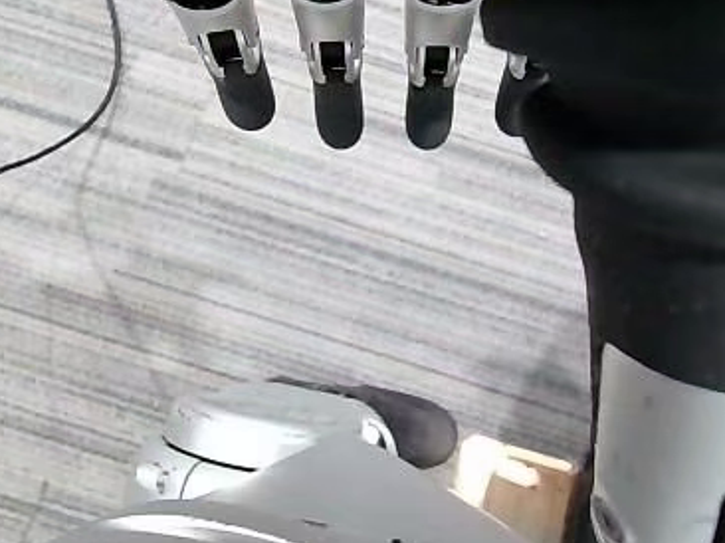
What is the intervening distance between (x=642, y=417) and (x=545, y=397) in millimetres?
505

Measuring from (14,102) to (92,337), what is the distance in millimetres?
256

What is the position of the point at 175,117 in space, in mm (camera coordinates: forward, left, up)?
(624, 188, 155)

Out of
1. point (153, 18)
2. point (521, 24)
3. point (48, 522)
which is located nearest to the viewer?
point (521, 24)

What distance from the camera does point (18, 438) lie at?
1.833 feet

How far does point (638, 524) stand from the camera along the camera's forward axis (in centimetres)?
8.4

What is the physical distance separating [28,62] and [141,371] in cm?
34.1

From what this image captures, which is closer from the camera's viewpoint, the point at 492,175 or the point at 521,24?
the point at 521,24

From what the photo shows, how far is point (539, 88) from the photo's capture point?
0.07 meters

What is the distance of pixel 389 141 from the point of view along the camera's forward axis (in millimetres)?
615

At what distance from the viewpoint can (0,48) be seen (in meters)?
0.65

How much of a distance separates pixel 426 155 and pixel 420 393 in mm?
239

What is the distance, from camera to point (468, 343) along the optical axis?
0.56 m

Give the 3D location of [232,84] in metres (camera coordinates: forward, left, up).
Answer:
(0.165, 0.034, 0.050)

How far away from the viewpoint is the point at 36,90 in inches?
24.93

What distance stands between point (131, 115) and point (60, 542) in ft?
1.88

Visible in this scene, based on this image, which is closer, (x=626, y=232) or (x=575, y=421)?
(x=626, y=232)

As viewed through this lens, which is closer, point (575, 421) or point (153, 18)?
point (575, 421)

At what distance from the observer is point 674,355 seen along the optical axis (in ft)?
0.23

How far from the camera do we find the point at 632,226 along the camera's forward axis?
64 mm

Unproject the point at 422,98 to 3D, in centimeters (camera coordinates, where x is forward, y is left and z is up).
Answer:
(18.2, -1.8, 5.2)

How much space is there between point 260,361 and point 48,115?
329mm

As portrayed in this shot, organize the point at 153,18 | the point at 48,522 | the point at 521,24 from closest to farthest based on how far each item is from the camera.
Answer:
the point at 521,24, the point at 48,522, the point at 153,18
